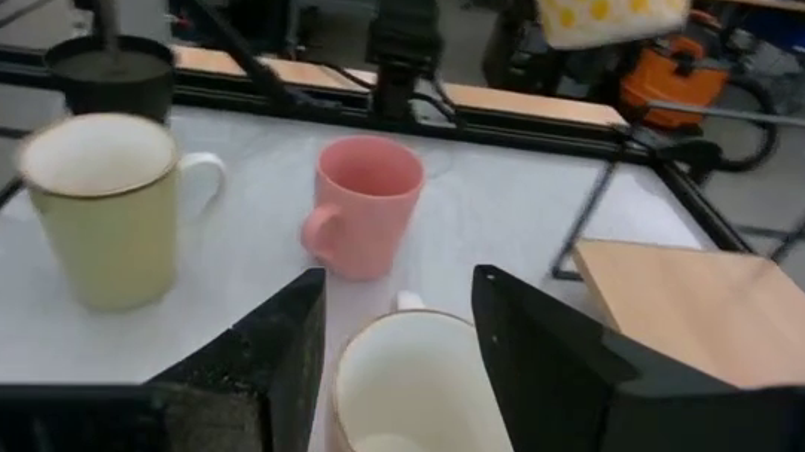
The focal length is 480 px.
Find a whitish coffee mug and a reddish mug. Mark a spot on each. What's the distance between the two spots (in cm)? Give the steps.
Whitish coffee mug: at (101, 164), depth ~ 30.0 cm
Reddish mug: at (369, 171), depth ~ 40.9 cm
Offset across the image ~ 17.2 cm
Depth offset = 40.9 - 30.0 = 10.9 cm
Total distance = sqrt(offset across the image**2 + depth offset**2) = sqrt(17.2**2 + 10.9**2) = 20.4 cm
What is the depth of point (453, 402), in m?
0.25
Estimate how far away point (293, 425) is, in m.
0.07
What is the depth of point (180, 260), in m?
0.40
